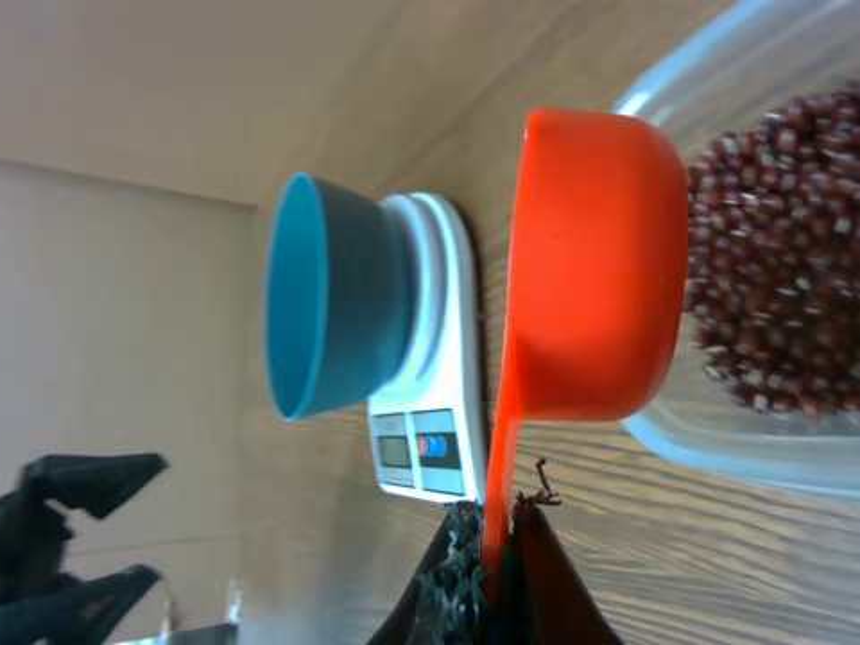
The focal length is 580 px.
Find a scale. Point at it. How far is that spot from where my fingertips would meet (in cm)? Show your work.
Where the fingertips would meet: at (510, 533), depth: about 9.5 cm
Scale: at (427, 420), depth: about 39.4 cm
Forward = object depth - fingertip depth = 39.4 - 9.5 = 29.9 cm
Right of the fingertips: about -5.7 cm
Down from the fingertips: about 3.3 cm
Total distance = sqrt(forward^2 + right^2 + down^2) = sqrt(29.9^2 + (-5.7)^2 + 3.3^2) = 30.6 cm
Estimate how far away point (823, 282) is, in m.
0.167
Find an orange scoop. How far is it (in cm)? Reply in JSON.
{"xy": [597, 257], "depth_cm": 9.2}
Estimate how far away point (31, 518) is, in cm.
39.2
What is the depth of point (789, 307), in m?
0.171
